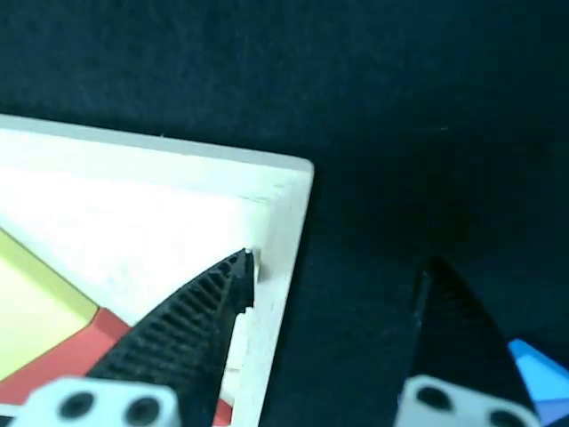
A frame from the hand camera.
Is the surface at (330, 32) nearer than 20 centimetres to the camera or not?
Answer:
yes
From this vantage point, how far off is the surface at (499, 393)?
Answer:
about 8 centimetres
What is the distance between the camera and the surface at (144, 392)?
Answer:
about 8 centimetres
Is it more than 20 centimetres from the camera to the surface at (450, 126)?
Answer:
no
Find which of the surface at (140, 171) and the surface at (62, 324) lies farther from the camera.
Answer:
the surface at (62, 324)
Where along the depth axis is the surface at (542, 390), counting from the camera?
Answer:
about 14 centimetres
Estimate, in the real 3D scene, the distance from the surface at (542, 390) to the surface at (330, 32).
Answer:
about 14 centimetres
